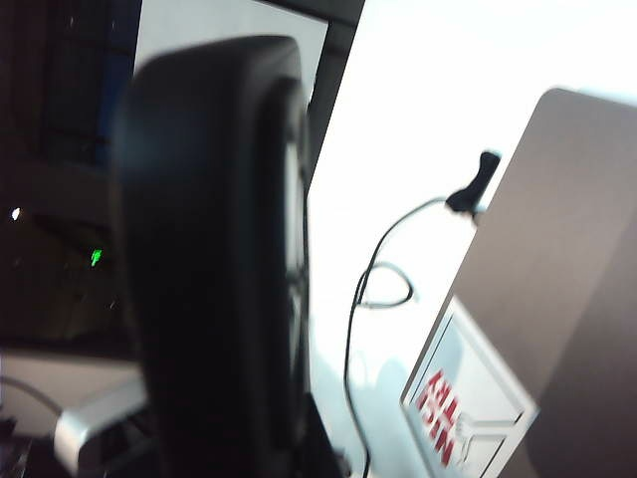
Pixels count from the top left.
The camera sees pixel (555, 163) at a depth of 0.22 m.
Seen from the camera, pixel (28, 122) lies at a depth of 3.92 m.
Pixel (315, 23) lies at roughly 2.39 m from the camera.
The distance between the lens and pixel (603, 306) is 0.18 m.
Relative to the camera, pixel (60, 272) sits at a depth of 4.47 m.
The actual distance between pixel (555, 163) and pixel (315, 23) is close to 2.43 m.
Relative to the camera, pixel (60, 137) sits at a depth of 4.03 m.
